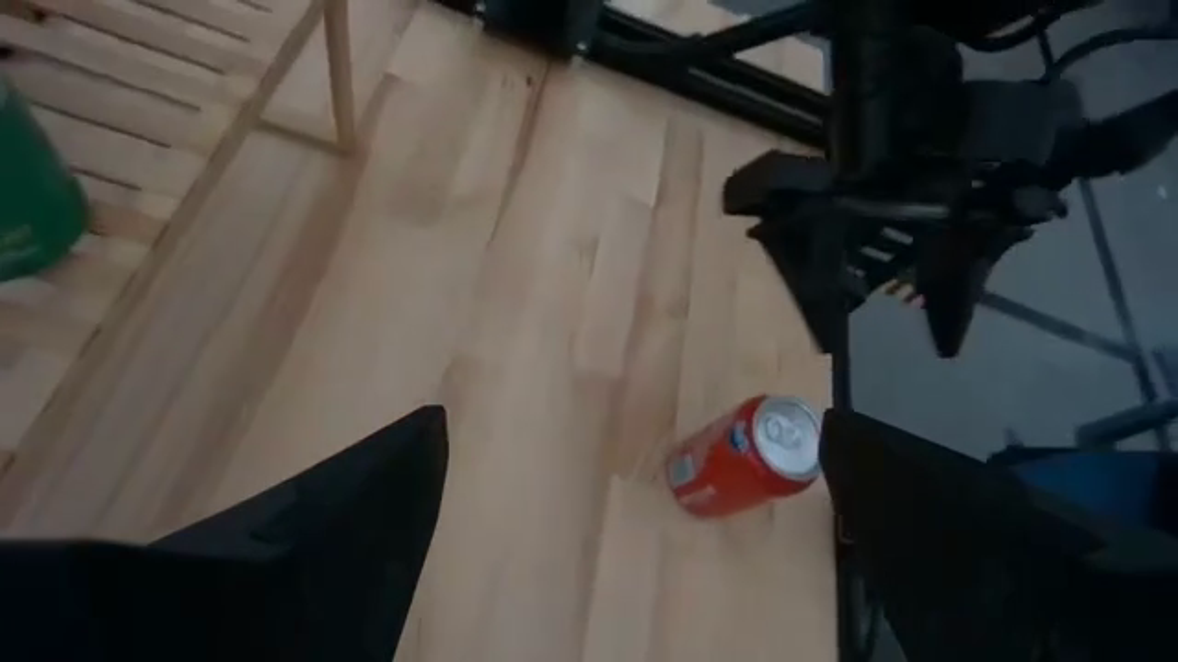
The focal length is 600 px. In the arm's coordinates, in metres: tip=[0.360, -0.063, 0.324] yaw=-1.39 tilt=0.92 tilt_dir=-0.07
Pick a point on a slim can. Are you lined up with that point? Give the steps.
Slim can: pixel (742, 462)
Going straight down, the gripper lands at: (451, 614)
Gap right in the image ~ 0.155 m
Gap up in the image ~ 0.080 m
Image right, in the arm's axes = (cos(yaw), sin(yaw)) = (cos(-1.39), sin(-1.39)) = (0.180, -0.984)
Image up, in the arm's axes = (-sin(yaw), cos(yaw)) = (0.984, 0.180)
Move = gap right * image right + gap up * image up = 0.155 * (0.180, -0.984) + 0.080 * (0.984, 0.180) = (0.107, -0.138) m
Target = tip + move = (0.360, -0.063) + (0.107, -0.138) = (0.467, -0.201) m
Distance to move = sqrt(0.107**2 + (-0.138)**2) = 0.175 m
Lined up (within 0.02 m)? 0.175 >= 0.02, so no
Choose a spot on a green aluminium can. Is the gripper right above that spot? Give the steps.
Green aluminium can: pixel (43, 199)
Going straight down, the gripper lands at: (451, 614)
Gap right in the image ~ -0.184 m
Gap up in the image ~ 0.113 m
Image right, in the arm's axes = (cos(yaw), sin(yaw)) = (cos(-1.39), sin(-1.39)) = (0.180, -0.984)
Image up, in the arm's axes = (-sin(yaw), cos(yaw)) = (0.984, 0.180)
Move = gap right * image right + gap up * image up = -0.184 * (0.180, -0.984) + 0.113 * (0.984, 0.180) = (0.078, 0.201) m
Target = tip + move = (0.360, -0.063) + (0.078, 0.201) = (0.438, 0.138) m
Distance to move = sqrt(0.078**2 + 0.201**2) = 0.216 m
Lined up (within 0.02 m)? 0.216 >= 0.02, so no
